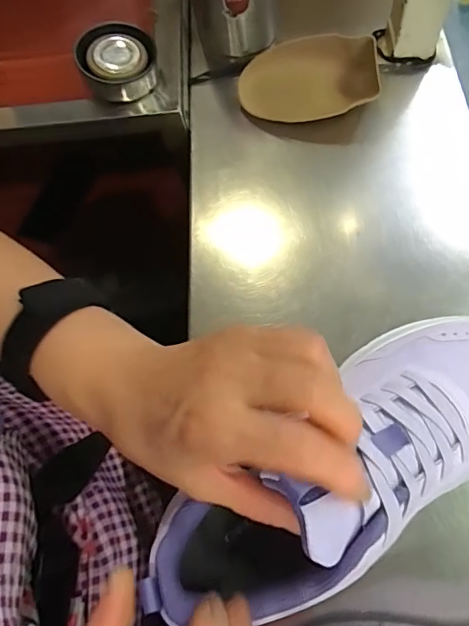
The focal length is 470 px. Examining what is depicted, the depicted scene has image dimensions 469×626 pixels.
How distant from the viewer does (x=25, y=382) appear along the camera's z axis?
280mm

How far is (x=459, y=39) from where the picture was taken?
443mm

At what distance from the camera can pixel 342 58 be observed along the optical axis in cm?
38.7

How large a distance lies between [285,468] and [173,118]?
0.325 metres

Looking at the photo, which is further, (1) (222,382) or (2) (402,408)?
(2) (402,408)

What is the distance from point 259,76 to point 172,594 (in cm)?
39.5

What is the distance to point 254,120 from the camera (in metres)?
0.416

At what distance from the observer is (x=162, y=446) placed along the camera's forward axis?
0.222m

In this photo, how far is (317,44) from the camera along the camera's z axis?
37.7 cm

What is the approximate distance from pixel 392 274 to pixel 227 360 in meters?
0.542

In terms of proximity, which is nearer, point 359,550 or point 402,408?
point 359,550

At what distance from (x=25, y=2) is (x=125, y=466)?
48.6cm

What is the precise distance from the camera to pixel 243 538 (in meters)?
0.298

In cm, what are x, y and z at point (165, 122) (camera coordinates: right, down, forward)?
(-6.0, -17.6, 41.0)

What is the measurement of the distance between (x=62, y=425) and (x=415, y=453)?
284 millimetres

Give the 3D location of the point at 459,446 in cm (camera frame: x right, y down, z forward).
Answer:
(12.3, 6.9, 25.2)

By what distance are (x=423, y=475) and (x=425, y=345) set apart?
8.8cm

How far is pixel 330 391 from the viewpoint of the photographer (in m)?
0.197

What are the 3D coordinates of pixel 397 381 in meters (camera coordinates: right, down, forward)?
(0.096, 0.037, 0.270)

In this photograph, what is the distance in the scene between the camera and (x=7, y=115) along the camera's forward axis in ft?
1.370
